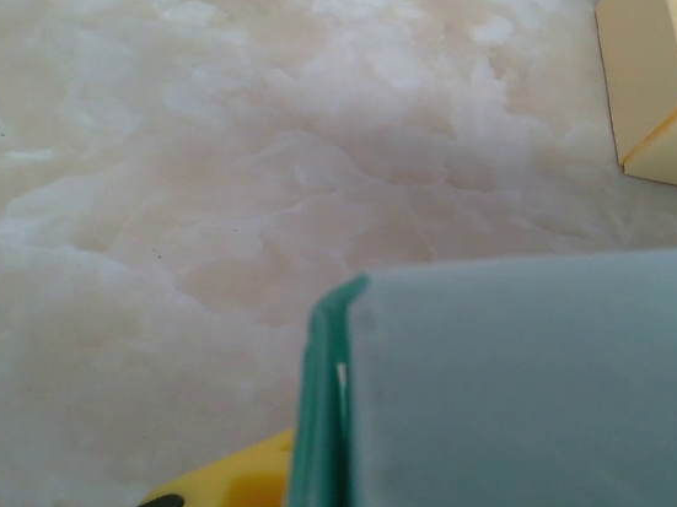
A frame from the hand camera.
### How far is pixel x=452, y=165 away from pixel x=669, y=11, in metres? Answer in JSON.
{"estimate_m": 0.104}

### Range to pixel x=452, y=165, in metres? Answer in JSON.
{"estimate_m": 0.187}

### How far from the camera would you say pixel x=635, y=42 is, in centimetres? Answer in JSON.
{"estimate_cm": 20.4}

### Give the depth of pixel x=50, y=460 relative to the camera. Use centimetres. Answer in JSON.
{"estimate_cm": 12.3}

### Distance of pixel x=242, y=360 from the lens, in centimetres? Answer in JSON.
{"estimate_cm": 14.2}

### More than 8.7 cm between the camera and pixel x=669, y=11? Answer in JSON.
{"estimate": true}

